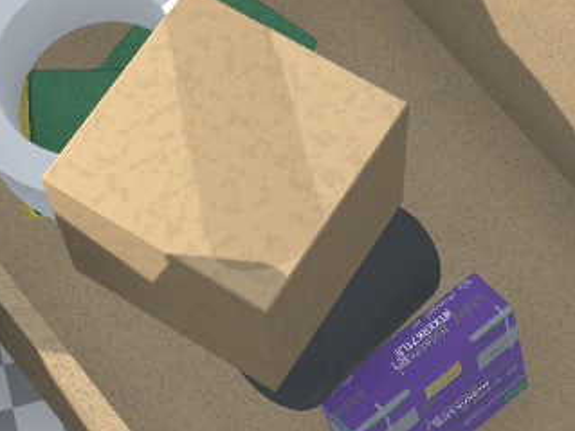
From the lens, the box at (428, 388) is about 72.5 cm away.
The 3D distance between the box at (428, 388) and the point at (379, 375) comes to 2.1 cm.
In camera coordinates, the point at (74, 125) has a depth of 74.0 cm.
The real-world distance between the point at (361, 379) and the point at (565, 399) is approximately 11.7 cm.
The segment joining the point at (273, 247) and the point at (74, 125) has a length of 19.7 cm.
